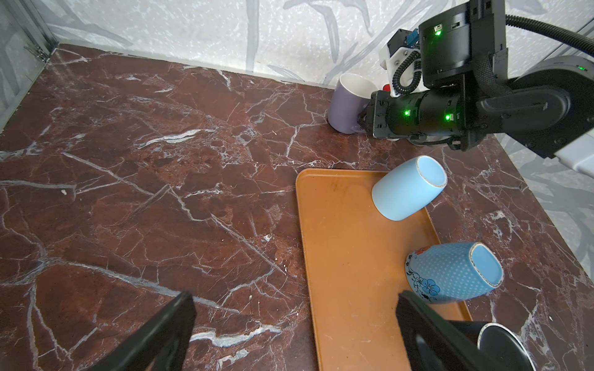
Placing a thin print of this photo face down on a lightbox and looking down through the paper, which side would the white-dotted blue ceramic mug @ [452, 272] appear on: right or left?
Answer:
left
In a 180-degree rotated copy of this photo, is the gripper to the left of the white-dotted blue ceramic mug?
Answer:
no
